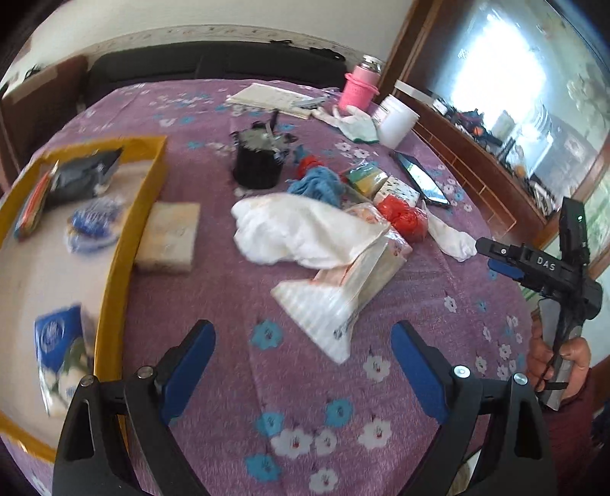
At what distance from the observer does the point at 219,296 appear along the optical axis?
0.166 m

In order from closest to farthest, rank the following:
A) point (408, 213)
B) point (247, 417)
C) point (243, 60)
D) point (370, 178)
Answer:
point (247, 417) → point (408, 213) → point (370, 178) → point (243, 60)

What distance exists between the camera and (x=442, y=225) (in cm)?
30.4

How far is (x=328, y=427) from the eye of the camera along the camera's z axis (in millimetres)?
128

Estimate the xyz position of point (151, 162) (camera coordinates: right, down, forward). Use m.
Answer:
(-0.186, -0.114, 0.225)

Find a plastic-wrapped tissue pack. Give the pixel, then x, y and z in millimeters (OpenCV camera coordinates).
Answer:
(343, 290), at (26, 22, 151)

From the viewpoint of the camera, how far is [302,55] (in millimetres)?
1076

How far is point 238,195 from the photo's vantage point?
237mm

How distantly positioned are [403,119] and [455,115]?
0.855 m

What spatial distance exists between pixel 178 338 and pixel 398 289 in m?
0.200

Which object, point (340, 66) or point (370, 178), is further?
point (340, 66)

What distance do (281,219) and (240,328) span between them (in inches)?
3.36

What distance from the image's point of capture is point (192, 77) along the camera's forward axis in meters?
0.971

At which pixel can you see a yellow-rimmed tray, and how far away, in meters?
(118,248), 0.120 meters

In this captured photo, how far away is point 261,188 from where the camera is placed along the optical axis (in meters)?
0.255

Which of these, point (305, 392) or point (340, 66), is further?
point (340, 66)

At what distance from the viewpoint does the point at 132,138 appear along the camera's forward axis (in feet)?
0.631

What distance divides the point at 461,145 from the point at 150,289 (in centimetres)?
117.4

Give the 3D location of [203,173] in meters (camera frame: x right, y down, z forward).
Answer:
(-0.117, -0.098, 0.244)
